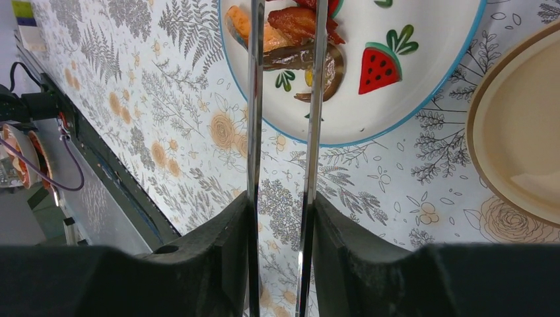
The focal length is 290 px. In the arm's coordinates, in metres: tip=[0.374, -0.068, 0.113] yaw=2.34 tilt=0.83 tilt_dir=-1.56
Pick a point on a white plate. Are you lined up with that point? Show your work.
White plate: pixel (360, 115)
Spot straight below the gripper: (366, 148)
Gap right in the image ≈ -0.003 m
Gap up in the image ≈ 0.028 m
Image right, in the arm's axes = (cos(yaw), sin(yaw)) = (cos(2.34), sin(2.34)) = (-0.696, 0.718)
Image up, in the arm's axes = (-sin(yaw), cos(yaw)) = (-0.718, -0.696)
Move = gap right * image right + gap up * image up = -0.003 * (-0.696, 0.718) + 0.028 * (-0.718, -0.696) = (-0.018, -0.022) m
Target = tip + move = (0.374, -0.068) + (-0.018, -0.022) = (0.356, -0.090) m
Length of the move = sqrt((-0.018)^2 + (-0.022)^2) = 0.028 m
Lined up (within 0.02 m)? 0.028 >= 0.02, so no
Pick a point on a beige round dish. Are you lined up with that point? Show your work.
Beige round dish: pixel (514, 112)
Spot straight below the gripper: (366, 148)
Gap right in the image ≈ 0.087 m
Gap up in the image ≈ 0.040 m
Image right, in the arm's axes = (cos(yaw), sin(yaw)) = (cos(2.34), sin(2.34)) = (-0.696, 0.718)
Image up, in the arm's axes = (-sin(yaw), cos(yaw)) = (-0.718, -0.696)
Move = gap right * image right + gap up * image up = 0.087 * (-0.696, 0.718) + 0.040 * (-0.718, -0.696) = (-0.089, 0.035) m
Target = tip + move = (0.374, -0.068) + (-0.089, 0.035) = (0.285, -0.033) m
Length of the move = sqrt((-0.089)^2 + 0.035^2) = 0.096 m
Lined up (within 0.02 m)? 0.096 >= 0.02, so no
